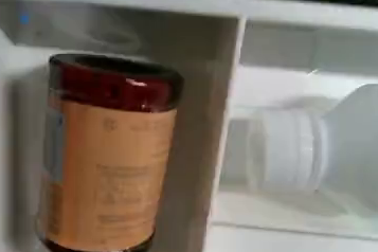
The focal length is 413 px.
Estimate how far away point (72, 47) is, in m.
0.152
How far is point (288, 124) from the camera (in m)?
0.129
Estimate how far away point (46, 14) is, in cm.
14.7
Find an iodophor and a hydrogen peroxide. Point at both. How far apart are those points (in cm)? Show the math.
Iodophor: pixel (101, 187), depth ~ 12.8 cm
Hydrogen peroxide: pixel (357, 167), depth ~ 12.6 cm
Offset in the image plane ~ 7.9 cm
Depth offset = 12.8 - 12.6 = 0.2 cm
Total distance = sqrt(offset in the image plane**2 + depth offset**2) = sqrt(7.9**2 + 0.2**2) = 7.9 cm
